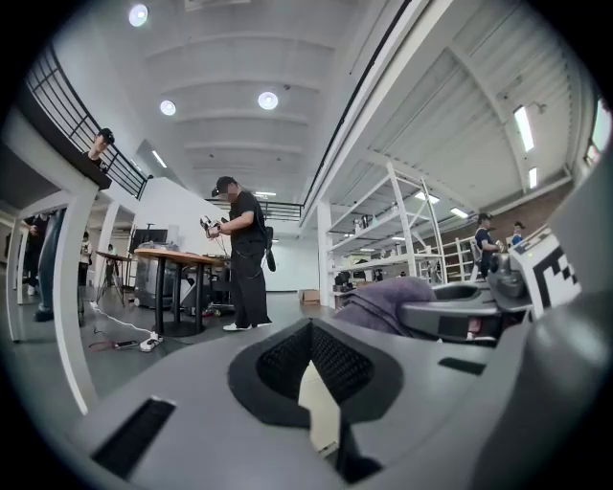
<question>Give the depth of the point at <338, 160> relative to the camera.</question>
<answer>Approximately 7.2 ft.</answer>
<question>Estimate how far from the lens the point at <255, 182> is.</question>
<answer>Around 22.7 ft.</answer>
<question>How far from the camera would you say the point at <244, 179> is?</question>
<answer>I'd say 21.8 ft.</answer>
